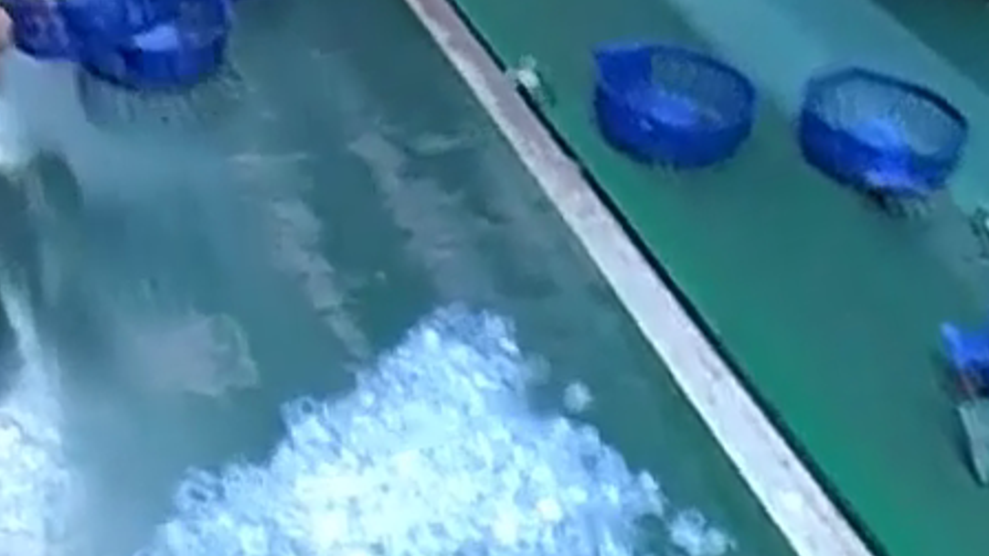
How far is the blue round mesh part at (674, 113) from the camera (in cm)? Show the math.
Edges: (592, 105), (756, 105)
Actual size ≈ 9.3 cm
Size in pixels = 756 - 592 = 164 px
Focal length ≈ 1490 px
Distance from the camera = focal length · actual size / size in pixels = 1490 · 9.3 / 164 = 84.5 cm
